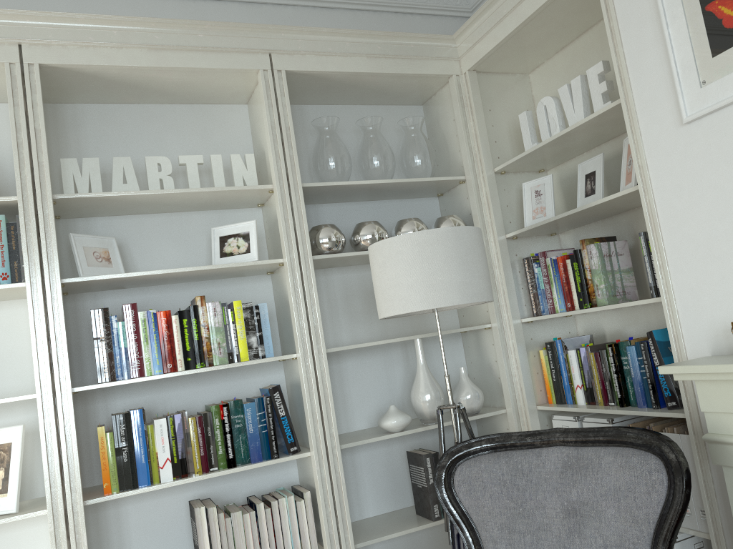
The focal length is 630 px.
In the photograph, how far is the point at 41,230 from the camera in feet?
7.64

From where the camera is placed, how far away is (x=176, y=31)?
103 inches

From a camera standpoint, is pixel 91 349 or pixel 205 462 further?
pixel 91 349

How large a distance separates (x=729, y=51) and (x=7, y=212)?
2584 mm

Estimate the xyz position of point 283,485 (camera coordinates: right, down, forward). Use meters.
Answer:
(-0.38, 0.96, 2.88)

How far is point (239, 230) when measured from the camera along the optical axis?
2.74 metres

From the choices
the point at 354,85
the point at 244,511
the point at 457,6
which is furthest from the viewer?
the point at 457,6

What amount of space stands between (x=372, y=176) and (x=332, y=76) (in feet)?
1.65

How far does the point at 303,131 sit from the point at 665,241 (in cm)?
180

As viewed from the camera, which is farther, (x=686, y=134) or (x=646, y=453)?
(x=686, y=134)

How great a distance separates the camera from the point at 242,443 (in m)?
2.56

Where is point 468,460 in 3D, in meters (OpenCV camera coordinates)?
(0.34, 0.62, 2.10)

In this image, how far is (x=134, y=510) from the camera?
8.66 ft

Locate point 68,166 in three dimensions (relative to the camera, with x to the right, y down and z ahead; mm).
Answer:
(-1199, -436, 2553)

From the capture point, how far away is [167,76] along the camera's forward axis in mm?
2692

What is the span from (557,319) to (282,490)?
4.98 feet

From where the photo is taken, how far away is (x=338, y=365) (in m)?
3.07

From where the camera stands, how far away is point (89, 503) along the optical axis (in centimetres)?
229

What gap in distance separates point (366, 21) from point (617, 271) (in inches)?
74.5

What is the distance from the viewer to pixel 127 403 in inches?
106

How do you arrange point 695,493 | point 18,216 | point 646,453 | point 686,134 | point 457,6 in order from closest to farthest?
1. point 646,453
2. point 686,134
3. point 695,493
4. point 18,216
5. point 457,6

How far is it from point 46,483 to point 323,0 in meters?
2.59

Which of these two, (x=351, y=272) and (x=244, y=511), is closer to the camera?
(x=244, y=511)
